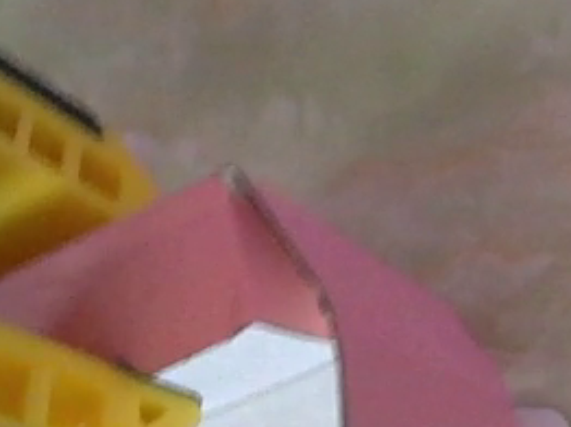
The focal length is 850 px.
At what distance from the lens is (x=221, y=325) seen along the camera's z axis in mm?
141

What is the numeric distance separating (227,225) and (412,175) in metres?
0.136

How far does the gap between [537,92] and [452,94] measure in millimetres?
28

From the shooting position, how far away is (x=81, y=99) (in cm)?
34.1

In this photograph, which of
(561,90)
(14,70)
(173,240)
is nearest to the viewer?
(173,240)

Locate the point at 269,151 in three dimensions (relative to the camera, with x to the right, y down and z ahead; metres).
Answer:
(-0.005, -0.021, 0.296)

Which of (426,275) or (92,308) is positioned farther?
(426,275)

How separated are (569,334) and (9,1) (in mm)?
272

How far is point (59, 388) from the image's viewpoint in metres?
0.139

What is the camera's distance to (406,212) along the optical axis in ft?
0.873

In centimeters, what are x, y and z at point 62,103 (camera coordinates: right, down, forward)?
(-4.5, -2.2, 17.9)

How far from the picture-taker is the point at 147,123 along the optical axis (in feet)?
1.060

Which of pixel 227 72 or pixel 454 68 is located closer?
pixel 454 68

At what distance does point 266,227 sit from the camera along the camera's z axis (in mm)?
147

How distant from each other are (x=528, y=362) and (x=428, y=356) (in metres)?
0.074

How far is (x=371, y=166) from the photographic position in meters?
0.276

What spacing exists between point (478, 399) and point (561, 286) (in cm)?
5.4

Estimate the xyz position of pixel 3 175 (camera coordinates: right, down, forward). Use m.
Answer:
(-0.051, -0.007, 0.162)

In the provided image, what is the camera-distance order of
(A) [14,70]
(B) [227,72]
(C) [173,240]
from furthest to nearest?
(B) [227,72] > (A) [14,70] > (C) [173,240]

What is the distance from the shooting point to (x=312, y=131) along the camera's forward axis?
0.290 meters

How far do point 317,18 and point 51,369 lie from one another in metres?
0.195

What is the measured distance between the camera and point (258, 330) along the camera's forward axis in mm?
141
